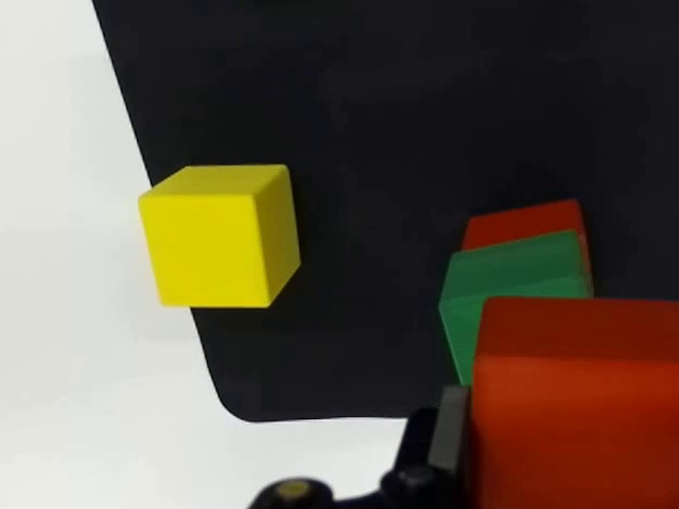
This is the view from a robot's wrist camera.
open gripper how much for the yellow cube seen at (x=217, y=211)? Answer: approx. 6.2 cm
